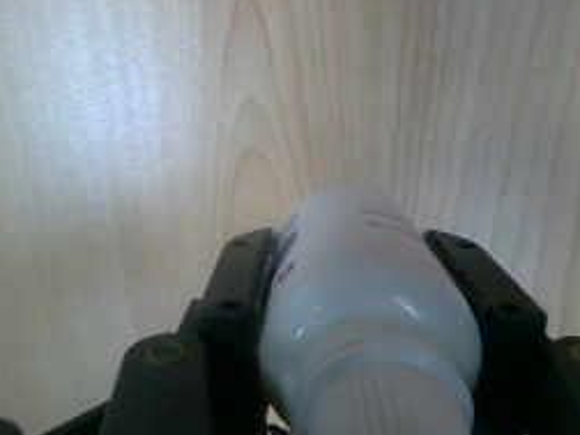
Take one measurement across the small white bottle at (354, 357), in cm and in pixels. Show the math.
Real span ≈ 3.3 cm
Edge pixels: (260, 362), (479, 352)
Span in pixels = sqrt((479 - 260)^2 + (362 - 352)^2) = 219 px
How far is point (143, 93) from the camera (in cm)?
14.7
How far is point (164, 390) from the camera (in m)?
0.066
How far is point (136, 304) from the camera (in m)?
0.173
